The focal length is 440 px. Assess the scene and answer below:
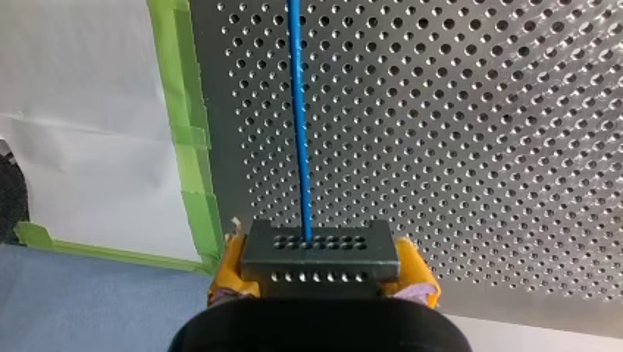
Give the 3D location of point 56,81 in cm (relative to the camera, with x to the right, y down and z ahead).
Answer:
(-28.4, -11.9, 49.1)

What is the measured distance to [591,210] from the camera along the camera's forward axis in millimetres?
428

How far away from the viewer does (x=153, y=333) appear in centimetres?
75.9

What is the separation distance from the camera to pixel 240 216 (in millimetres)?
537

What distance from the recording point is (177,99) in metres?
0.452

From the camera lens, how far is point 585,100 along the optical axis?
0.370 meters

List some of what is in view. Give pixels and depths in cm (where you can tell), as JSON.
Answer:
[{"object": "connector", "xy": [321, 253]}, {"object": "blue cable", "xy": [299, 110]}, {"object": "perforated table", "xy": [476, 147], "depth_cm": 41.3}]

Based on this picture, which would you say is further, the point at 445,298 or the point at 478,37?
the point at 445,298

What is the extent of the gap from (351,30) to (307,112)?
0.295 feet

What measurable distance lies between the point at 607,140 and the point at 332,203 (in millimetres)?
263

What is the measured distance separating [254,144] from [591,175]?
323 mm

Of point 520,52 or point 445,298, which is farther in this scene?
point 445,298

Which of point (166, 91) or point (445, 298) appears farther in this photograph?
point (445, 298)

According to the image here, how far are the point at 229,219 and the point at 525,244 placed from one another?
33.5cm

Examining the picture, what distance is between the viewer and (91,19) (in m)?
0.426

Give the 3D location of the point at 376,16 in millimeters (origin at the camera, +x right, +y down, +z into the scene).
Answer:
(52, -140, 362)

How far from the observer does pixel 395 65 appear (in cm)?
38.2

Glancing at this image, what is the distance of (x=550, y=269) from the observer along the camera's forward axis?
0.489 metres
